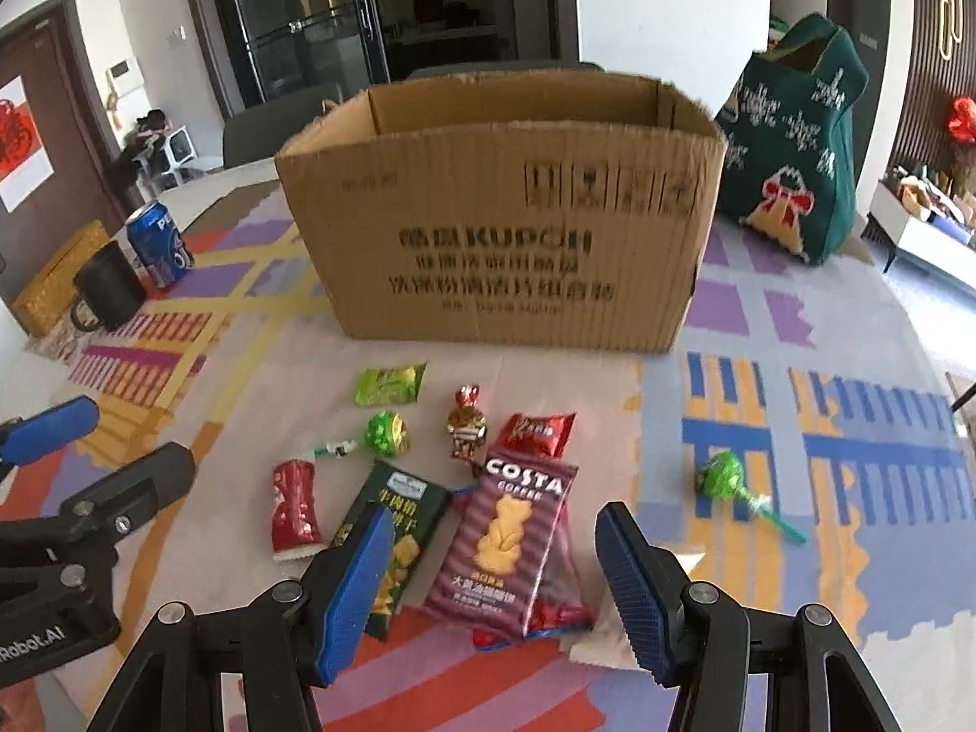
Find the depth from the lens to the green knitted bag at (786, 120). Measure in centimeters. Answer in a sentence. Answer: In this image, the depth of the green knitted bag at (786, 120) is roughly 23.8 cm.
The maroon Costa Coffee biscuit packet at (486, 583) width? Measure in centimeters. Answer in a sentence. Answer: The span of the maroon Costa Coffee biscuit packet at (486, 583) from edge to edge is 4.1 cm.
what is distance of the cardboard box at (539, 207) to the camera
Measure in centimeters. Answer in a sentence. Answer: The camera is separated from the cardboard box at (539, 207) by 18.7 cm.
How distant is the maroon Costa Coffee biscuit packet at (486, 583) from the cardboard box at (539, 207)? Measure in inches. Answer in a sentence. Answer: From the cardboard box at (539, 207) to the maroon Costa Coffee biscuit packet at (486, 583) it is 6.7 in.
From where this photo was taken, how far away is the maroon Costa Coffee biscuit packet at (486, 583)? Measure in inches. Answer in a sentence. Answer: The camera is separated from the maroon Costa Coffee biscuit packet at (486, 583) by 6.4 in.
